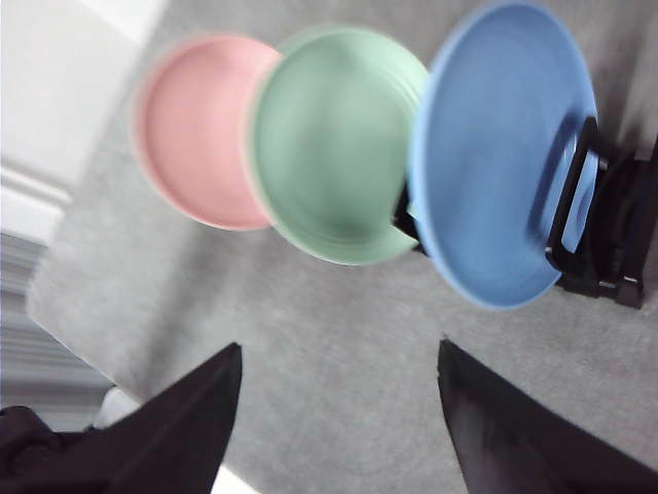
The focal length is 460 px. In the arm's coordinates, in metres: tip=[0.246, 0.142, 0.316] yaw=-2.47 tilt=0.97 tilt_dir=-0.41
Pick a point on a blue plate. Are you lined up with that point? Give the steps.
Blue plate: pixel (499, 154)
Going straight down, the gripper lands at: (557, 429)
Error right in the picture ≈ 0.013 m (measured in the arm's xy plane; from this camera angle, the point appears left of the landing spot)
Error up in the picture ≈ 0.174 m
Picture right, in the arm's axes = (cos(yaw), sin(yaw)) = (cos(-2.47), sin(-2.47)) = (-0.783, -0.622)
Picture up, in the arm's axes = (-sin(yaw), cos(yaw)) = (0.622, -0.783)
Move = error right × picture right + error up × picture up = 0.013 × (-0.783, -0.622) + 0.174 × (0.622, -0.783) = (0.098, -0.144) m
Target = tip + move = (0.246, 0.142) + (0.098, -0.144) = (0.344, -0.002) m
Length of the move = √(0.098² + (-0.144)²) = 0.174 m
Lined up (within 0.02 m)? 0.174 ≥ 0.02, so no
